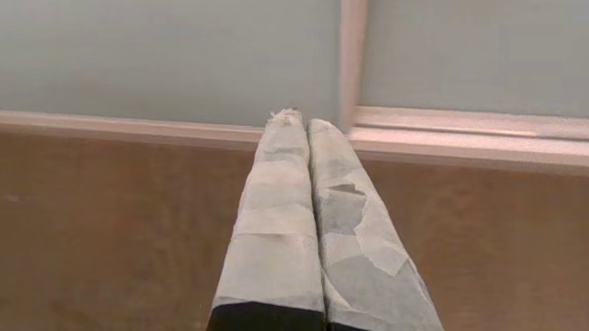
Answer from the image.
(1) Compute the depth of the spot at pixel (526, 293) in camera coordinates.
Solution: 0.725 m
(2) Is the spot at pixel (176, 169) more than 2 m from where the picture was taken?
Solution: no
(3) What is the Euclidean distance between the spot at pixel (176, 169) and the spot at pixel (375, 141)?
Solution: 0.301 m
(4) Compute the depth of the spot at pixel (488, 141) in camera coordinates.
Solution: 0.716 m
(5) What is the depth value of the spot at pixel (554, 199)?
Solution: 0.749 m
(6) How far off is the spot at pixel (145, 183) from whoever took this picture?
Solution: 0.785 m
(7) How far does the camera sit from the spot at pixel (142, 324)?
Solution: 0.724 m
(8) Need depth of the spot at pixel (375, 141) from the camera.
Solution: 0.719 m
